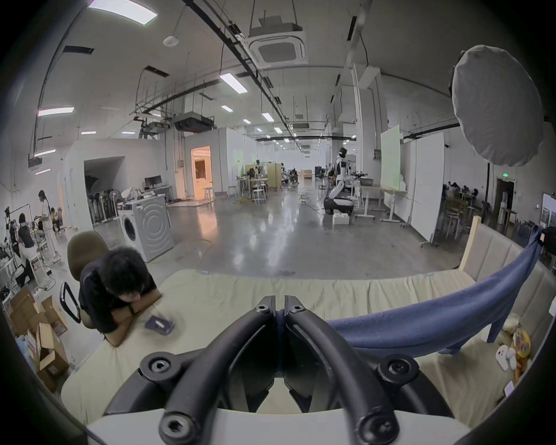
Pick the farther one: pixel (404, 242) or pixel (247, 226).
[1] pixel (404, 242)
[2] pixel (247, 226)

2

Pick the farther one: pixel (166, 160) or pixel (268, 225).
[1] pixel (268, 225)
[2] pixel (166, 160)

2

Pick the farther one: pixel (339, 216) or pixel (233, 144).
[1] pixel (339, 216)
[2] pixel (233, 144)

2

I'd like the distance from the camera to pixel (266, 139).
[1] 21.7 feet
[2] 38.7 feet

1

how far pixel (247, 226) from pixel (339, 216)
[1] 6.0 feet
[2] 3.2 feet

1

